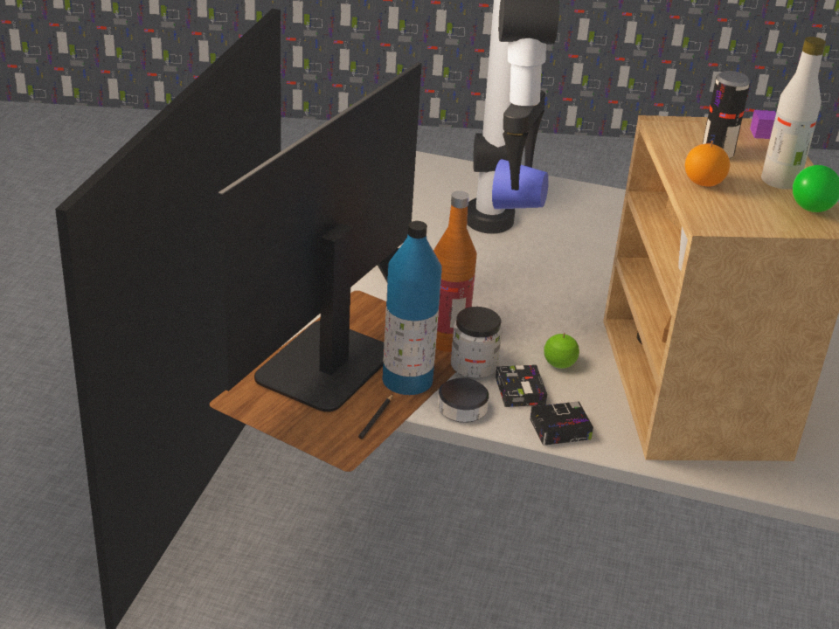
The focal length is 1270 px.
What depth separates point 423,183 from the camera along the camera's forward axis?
2.797 m

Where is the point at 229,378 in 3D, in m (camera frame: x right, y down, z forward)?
(-0.290, 0.098, 1.937)

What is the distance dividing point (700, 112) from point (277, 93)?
2168 millimetres

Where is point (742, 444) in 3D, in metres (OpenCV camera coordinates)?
(0.524, 0.211, 2.062)

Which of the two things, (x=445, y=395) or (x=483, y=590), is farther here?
(x=483, y=590)

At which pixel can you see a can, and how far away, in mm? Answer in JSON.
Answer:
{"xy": [463, 400], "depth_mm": 2114}

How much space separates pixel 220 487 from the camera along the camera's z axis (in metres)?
3.009

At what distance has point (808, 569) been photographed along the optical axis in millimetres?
2901

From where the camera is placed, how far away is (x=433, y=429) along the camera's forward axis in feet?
6.932

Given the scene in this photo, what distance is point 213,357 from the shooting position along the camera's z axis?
9.441 ft

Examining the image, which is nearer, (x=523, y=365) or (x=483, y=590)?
(x=523, y=365)

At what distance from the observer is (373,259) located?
2.249 metres

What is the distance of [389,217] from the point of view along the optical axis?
7.375ft

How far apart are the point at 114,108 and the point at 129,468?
2.398 metres

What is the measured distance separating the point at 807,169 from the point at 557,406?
561mm

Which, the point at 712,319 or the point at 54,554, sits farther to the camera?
the point at 54,554

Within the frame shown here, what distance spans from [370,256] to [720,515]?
4.184 feet

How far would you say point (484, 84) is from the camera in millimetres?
4562
